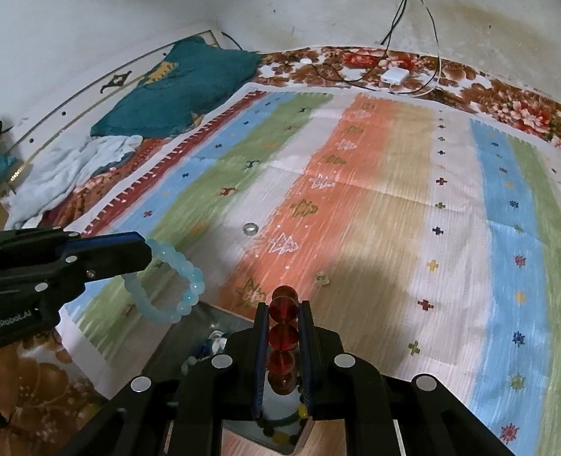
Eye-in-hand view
As the crow flies, the surface at <72, 322> to the surface at <489, 113> is 106 centimeters.
The photo places the surface at <484, 274> at a depth of 25 centimeters.
The z-distance from the camera to the surface at <489, 113> is 53 centimeters.
